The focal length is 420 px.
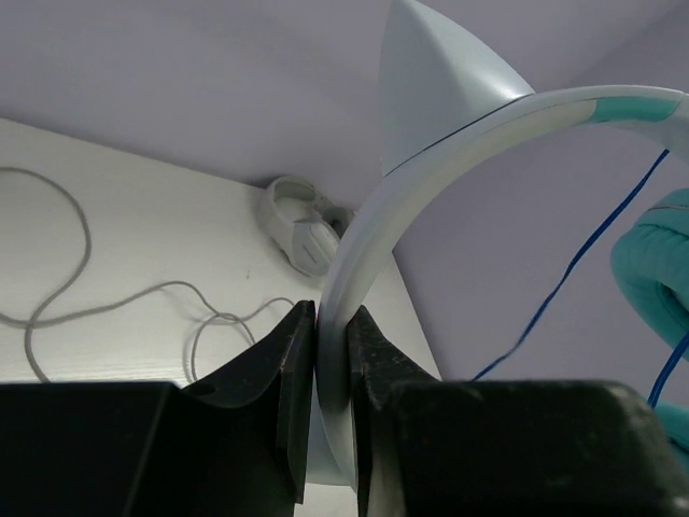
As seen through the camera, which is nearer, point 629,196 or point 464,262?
point 629,196

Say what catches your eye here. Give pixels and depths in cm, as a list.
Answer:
- headband (452, 119): 11.1 cm
- table (65, 248): 47.8 cm

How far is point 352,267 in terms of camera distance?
0.388 feet

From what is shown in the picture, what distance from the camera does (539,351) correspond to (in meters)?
0.820

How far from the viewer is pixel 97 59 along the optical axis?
0.478m

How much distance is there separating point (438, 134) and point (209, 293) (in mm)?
532

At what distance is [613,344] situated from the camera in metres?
0.741

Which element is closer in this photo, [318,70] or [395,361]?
[395,361]

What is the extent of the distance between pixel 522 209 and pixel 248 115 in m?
0.568

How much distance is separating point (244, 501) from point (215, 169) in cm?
71.2

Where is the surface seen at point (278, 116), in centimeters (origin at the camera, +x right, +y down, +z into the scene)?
(-10.8, -23.0, 65.5)

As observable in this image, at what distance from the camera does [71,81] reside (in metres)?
0.492

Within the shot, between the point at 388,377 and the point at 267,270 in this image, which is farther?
the point at 267,270

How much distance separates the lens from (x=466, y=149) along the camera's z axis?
0.110 m

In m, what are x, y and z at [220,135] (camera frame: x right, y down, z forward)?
(-0.196, -0.199, 0.647)

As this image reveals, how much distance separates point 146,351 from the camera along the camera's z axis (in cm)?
49.0

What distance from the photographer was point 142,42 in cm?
47.9

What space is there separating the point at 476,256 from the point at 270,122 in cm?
52.1
